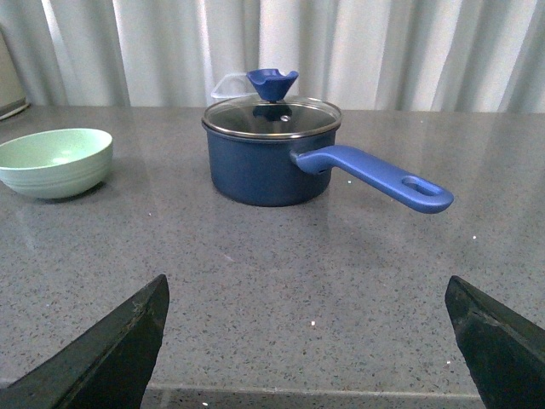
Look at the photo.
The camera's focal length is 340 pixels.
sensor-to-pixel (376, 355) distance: 23.0 centimeters
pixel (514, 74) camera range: 72.5 centimeters
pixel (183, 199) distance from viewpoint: 41.6 centimeters
